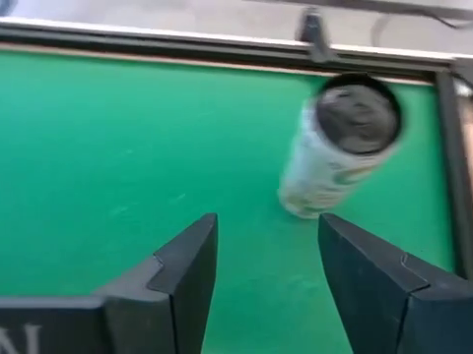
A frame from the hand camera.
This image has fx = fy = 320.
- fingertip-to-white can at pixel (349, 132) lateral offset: Right: 2.1 in
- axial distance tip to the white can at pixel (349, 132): 3.8 in
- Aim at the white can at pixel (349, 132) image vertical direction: Up
